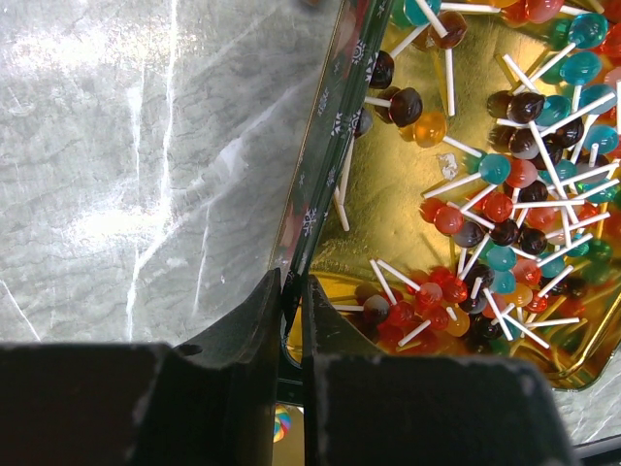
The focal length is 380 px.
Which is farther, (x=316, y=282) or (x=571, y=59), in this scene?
(x=571, y=59)

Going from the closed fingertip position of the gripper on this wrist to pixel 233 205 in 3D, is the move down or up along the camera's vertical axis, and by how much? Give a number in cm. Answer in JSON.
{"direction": "up", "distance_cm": 3.1}

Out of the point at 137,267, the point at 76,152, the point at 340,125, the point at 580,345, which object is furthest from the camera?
the point at 580,345

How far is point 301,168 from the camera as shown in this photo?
159 millimetres

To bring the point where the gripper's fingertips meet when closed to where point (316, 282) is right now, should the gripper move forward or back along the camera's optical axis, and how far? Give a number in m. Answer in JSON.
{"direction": "back", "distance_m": 0.022}

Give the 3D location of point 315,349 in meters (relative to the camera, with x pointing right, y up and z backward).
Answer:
(0.001, -0.023, -0.076)

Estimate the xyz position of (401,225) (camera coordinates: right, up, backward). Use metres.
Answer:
(0.045, 0.005, -0.187)

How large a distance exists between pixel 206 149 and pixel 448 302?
0.144 meters

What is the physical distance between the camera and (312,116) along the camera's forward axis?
0.161 m

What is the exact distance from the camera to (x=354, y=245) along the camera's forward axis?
0.610 feet

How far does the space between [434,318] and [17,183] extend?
20.0 cm

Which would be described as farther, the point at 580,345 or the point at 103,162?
the point at 580,345

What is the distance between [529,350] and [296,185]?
0.165 m

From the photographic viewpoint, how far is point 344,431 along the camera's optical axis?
0.097 ft

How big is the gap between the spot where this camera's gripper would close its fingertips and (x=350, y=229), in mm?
47

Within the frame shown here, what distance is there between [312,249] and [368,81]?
0.057 metres

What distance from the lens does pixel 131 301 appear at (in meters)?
0.182

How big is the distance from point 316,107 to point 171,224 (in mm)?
83

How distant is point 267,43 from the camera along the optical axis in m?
0.151

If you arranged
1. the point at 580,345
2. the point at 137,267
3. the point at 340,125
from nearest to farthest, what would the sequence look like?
the point at 340,125 < the point at 137,267 < the point at 580,345

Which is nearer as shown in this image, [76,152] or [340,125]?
[340,125]

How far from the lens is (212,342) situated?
7.9 centimetres

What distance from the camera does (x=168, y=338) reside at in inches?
7.62

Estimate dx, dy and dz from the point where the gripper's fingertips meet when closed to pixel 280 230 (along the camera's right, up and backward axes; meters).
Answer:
(-0.007, 0.020, -0.027)

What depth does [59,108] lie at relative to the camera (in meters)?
0.145

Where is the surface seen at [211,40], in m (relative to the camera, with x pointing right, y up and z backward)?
(-0.038, 0.076, -0.147)

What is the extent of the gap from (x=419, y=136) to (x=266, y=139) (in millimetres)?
66
